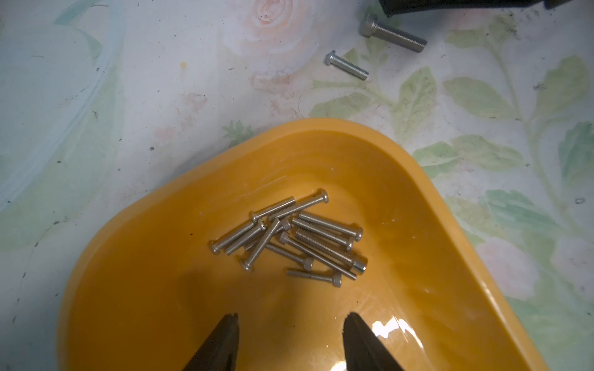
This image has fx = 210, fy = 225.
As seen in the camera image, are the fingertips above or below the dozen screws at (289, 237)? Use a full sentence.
The fingertips appear below the dozen screws at (289, 237) in the camera image.
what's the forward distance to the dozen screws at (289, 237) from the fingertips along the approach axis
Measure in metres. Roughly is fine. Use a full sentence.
Looking down the gripper's axis, the fingertips are behind the dozen screws at (289, 237) by 0.05 metres.
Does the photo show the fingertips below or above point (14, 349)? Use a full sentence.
The fingertips appear above point (14, 349) in the photo.
